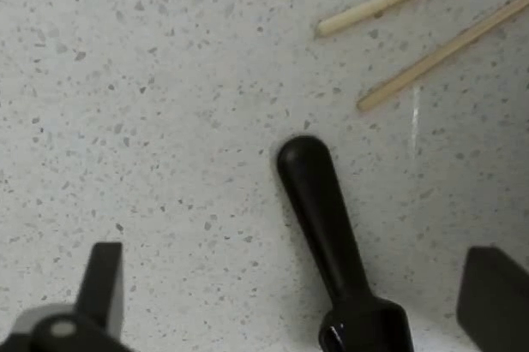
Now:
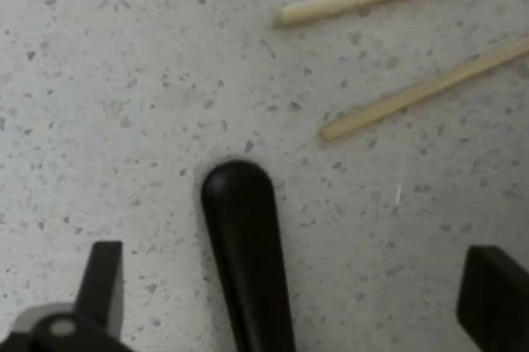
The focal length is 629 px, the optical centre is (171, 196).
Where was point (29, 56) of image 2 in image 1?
[141, 90]
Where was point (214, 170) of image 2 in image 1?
[284, 146]
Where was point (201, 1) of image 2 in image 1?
[259, 30]
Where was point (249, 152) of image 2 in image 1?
[307, 128]
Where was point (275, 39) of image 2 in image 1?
[316, 46]
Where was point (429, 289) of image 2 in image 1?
[454, 202]
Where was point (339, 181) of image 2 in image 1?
[376, 137]
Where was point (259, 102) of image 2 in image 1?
[310, 92]
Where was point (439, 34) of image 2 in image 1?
[435, 20]
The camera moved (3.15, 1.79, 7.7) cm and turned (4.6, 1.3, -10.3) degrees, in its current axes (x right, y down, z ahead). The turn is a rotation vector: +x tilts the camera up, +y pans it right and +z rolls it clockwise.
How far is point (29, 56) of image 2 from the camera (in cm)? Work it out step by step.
In image 1: (141, 90)
Lens distortion: small
Corrected for the turn = (141, 90) rotated by (-4.6, -1.3, 10.3) degrees = (142, 136)
Shift in x = 142 − 29 = 113 px
Pixels from centre = 142 − 171 = -29 px
Depth = (focal length × move right − pixels from centre × move ahead) / shift = (629 × 3.15 − (-29) × 7.7) / 113 = (1981.35 − (-223.3)) / 113 = 2204.65 / 113 = 19.5 cm
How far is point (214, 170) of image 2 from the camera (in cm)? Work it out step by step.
In image 1: (284, 146)
Lens distortion: small
Corrected for the turn = (284, 146) rotated by (-4.6, -1.3, 10.3) degrees = (272, 216)
Shift in x = 272 − 214 = 58 px
Pixels from centre = 272 − 171 = 101 px
Depth = (focal length × move right − pixels from centre × move ahead) / shift = (629 × 3.15 − 101 × 7.7) / 58 = (1981.35 − 777.7) / 58 = 1203.65 / 58 = 20.8 cm
